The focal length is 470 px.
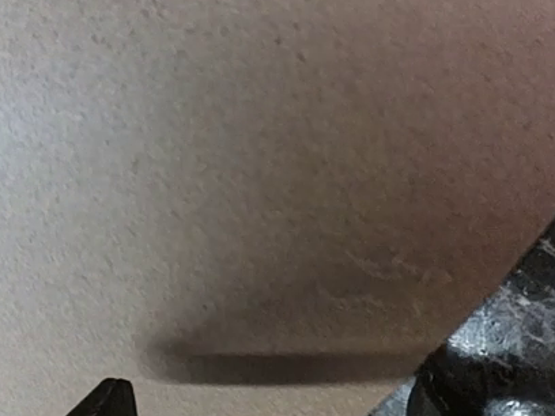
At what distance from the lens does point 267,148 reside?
0.086m

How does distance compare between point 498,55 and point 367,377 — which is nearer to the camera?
point 498,55

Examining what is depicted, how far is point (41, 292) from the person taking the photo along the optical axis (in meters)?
0.111

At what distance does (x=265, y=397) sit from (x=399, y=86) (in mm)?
81

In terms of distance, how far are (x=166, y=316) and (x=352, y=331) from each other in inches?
1.68

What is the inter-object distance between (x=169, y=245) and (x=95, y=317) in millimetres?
33

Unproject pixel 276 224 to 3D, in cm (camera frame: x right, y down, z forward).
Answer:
(0.0, 0.3, 9.1)

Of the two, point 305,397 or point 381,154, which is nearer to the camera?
point 381,154

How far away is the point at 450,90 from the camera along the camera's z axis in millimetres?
74

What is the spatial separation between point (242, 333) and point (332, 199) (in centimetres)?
3.9

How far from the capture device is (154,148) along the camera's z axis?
0.090 m

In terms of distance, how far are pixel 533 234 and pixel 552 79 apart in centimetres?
2.9

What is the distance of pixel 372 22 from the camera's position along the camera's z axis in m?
0.073

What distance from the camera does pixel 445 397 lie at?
83mm

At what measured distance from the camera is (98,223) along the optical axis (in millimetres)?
100

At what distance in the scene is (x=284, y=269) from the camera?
94 millimetres

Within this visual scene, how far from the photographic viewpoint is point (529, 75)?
7.0cm

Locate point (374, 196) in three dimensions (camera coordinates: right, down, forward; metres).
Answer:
(0.018, -0.002, 0.085)

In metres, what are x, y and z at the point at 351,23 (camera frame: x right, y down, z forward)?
(0.013, -0.031, 0.074)

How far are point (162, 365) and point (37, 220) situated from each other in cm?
4.8

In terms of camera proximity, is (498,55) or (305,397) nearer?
(498,55)
